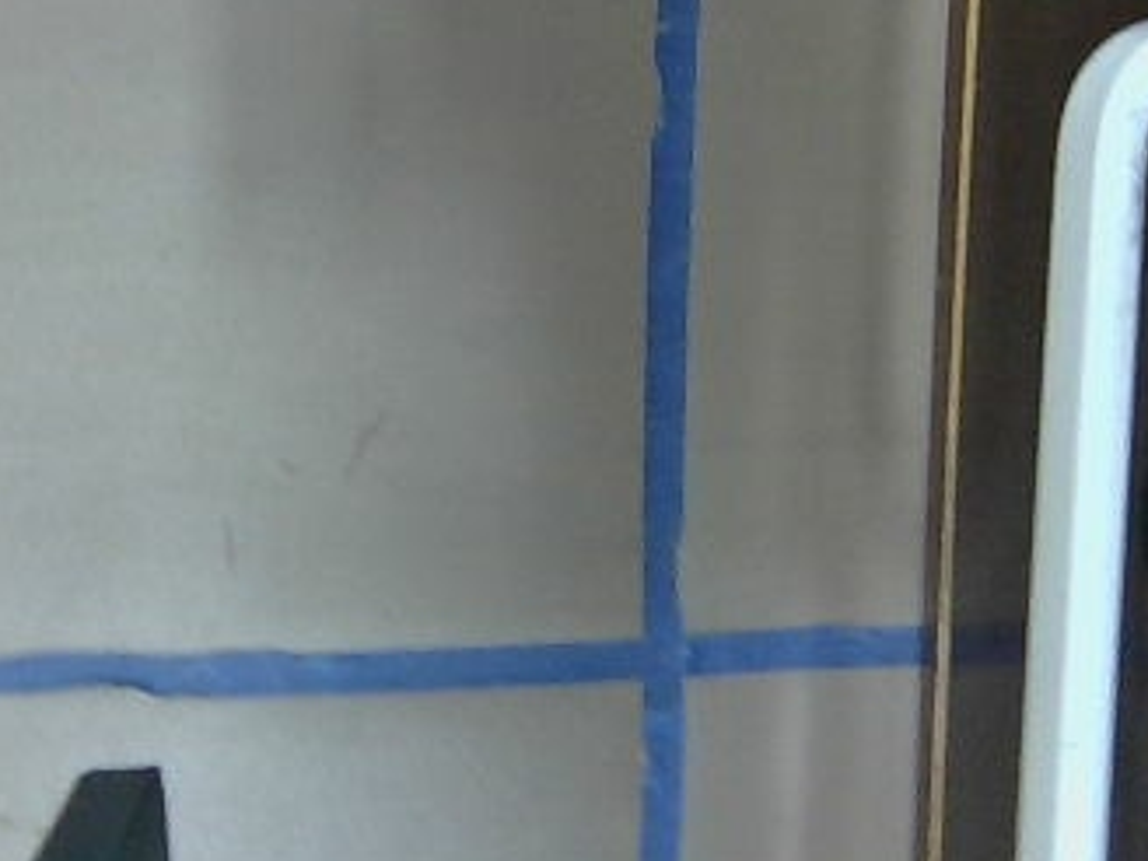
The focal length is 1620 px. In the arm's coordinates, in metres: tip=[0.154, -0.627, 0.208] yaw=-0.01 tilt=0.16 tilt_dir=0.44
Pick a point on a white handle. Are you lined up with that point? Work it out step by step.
White handle: pixel (1142, 64)
Where the gripper would land: (453, 429)
Offset right in the image ≈ 0.085 m
Offset up in the image ≈ 0.075 m
Image right, in the arm's axes = (cos(yaw), sin(yaw)) = (cos(-0.01), sin(-0.01)) = (1.000, -0.010)
Image up, in the arm's axes = (-sin(yaw), cos(yaw)) = (0.010, 1.000)
Move = offset right × image right + offset up × image up = 0.085 × (1.000, -0.010) + 0.075 × (0.010, 1.000) = (0.086, 0.074) m
Target = tip + move = (0.154, -0.627) + (0.086, 0.074) = (0.240, -0.553) m
Distance to move = √(0.086² + 0.074²) = 0.113 m
Lined up (within 0.02 m)? 0.113 ≥ 0.02, so no
